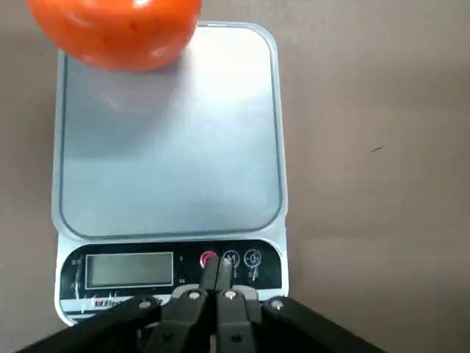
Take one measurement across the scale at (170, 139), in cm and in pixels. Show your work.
True size ≈ 14.2 cm
Edges: (53, 179), (285, 162)
Size in pixels = sqrt((285 - 53)^2 + (179 - 162)^2) = 233 px
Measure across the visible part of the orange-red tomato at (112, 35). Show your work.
True size ≈ 7.0 cm
Edges: (47, 35), (192, 35)
Size in pixels = 192 - 47 = 145 px
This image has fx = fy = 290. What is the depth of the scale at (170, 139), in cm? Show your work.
Distance from the camera = focal length * true size / size in pixels = 290 * 14.2 / 233 = 17.7 cm
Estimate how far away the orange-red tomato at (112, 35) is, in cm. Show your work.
Distance from the camera = focal length * true size / size in pixels = 290 * 7.0 / 145 = 14.0 cm
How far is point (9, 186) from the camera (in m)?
0.197
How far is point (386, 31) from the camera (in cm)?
25.3
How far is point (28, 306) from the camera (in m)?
0.188
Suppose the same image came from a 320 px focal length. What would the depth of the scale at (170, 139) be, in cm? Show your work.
Distance from the camera = focal length * true size / size in pixels = 320 * 14.2 / 233 = 19.5 cm
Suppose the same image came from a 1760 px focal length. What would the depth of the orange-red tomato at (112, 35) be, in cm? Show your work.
Distance from the camera = focal length * true size / size in pixels = 1760 * 7.0 / 145 = 85.0 cm
